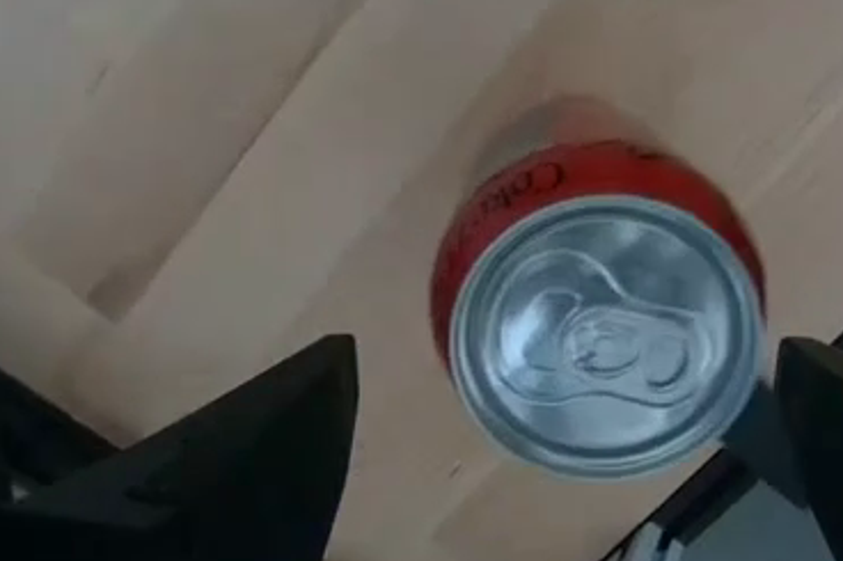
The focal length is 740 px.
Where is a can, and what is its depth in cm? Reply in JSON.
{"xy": [599, 280], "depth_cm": 13.4}
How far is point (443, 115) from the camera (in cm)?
24.7
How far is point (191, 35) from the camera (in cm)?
24.0
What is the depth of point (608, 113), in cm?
24.7
